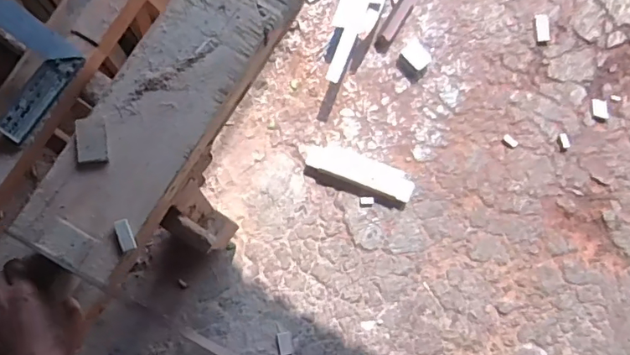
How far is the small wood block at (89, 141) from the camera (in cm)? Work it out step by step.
Edge pixels: (90, 117), (90, 165)
True size ≈ 5.9 cm
Size in pixels = 165 − 117 = 48 px
Focal length ≈ 510 px
Distance from the camera = focal length × true size ÷ size in pixels = 510 × 5.9 ÷ 48 = 62.7 cm
